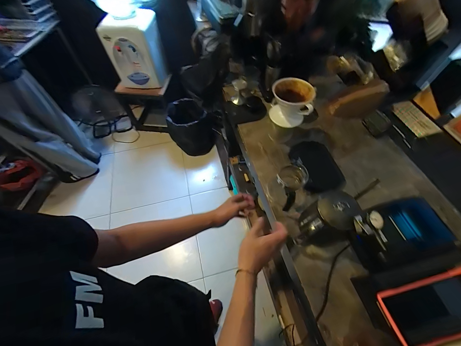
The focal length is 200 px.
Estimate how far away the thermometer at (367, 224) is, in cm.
38.7
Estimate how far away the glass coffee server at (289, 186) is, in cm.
54.6
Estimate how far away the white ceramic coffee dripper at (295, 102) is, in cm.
59.1
